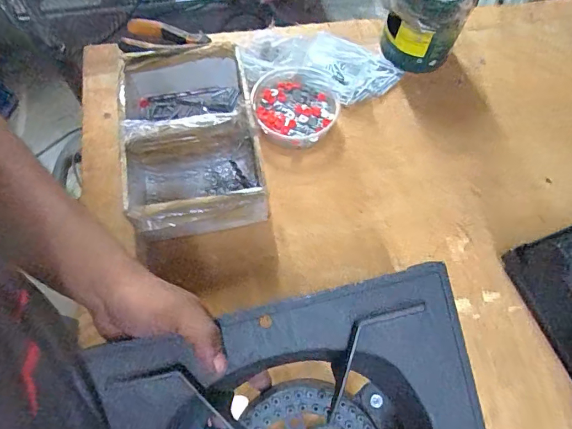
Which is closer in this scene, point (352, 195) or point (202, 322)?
point (202, 322)

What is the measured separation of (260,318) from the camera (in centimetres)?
33.7

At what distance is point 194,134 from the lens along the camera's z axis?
475 mm

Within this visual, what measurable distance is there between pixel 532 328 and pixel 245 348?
334 mm

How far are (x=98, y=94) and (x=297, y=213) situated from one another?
31.3cm

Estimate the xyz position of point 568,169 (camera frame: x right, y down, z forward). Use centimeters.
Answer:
(37.8, -6.0, 55.1)

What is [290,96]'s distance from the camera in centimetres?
59.0

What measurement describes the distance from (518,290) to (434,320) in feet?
0.708

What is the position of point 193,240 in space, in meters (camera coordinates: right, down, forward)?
(-0.108, 0.030, 0.517)

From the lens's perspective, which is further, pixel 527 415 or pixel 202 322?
pixel 527 415

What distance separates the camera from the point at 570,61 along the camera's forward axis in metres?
0.634

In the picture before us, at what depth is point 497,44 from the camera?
2.118 ft

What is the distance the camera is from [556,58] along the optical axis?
0.635 meters

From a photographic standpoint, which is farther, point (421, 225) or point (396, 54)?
point (396, 54)

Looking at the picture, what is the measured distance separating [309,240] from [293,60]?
245 mm

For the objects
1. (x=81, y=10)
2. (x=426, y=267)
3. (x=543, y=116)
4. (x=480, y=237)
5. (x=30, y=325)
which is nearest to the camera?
(x=30, y=325)

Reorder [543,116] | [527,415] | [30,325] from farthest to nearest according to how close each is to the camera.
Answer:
[543,116], [527,415], [30,325]

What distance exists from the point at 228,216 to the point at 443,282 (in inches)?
9.80

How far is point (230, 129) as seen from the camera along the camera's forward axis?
48.1cm

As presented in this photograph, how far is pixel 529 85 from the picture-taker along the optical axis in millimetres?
612

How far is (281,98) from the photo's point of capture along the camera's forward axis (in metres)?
0.588

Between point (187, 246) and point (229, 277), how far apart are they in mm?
63

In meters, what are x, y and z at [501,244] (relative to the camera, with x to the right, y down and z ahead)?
(0.262, 0.036, 0.509)
